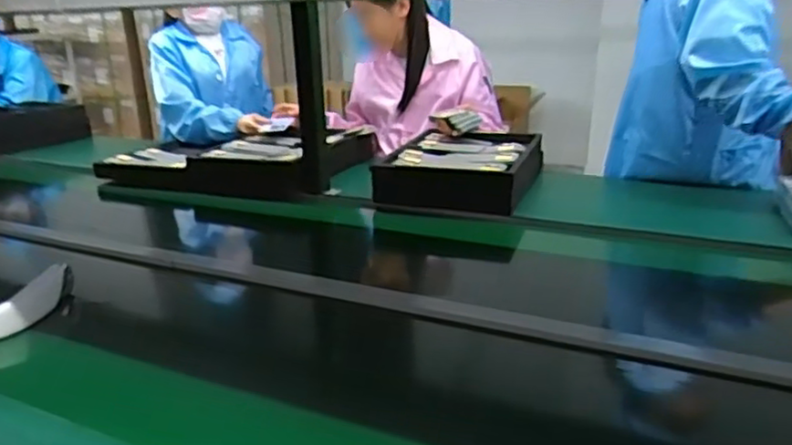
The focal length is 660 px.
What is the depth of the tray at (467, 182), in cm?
149.5
